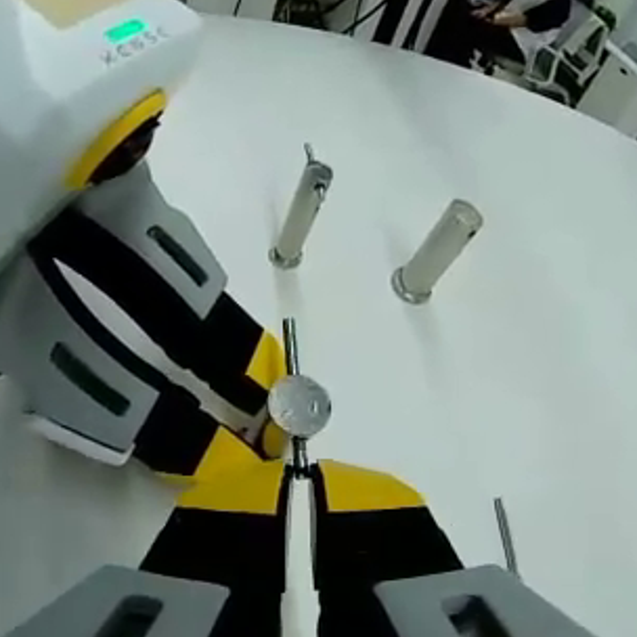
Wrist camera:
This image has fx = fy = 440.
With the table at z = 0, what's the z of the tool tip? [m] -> 0.051 m
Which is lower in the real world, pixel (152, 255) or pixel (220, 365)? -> pixel (220, 365)
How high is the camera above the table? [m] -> 0.183 m
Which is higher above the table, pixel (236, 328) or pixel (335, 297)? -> pixel (236, 328)
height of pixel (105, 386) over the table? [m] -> 0.066 m
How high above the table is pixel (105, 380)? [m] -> 0.067 m
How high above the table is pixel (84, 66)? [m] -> 0.149 m
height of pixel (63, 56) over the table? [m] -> 0.151 m
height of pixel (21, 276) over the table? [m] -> 0.090 m
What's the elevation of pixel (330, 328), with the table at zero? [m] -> 0.000 m
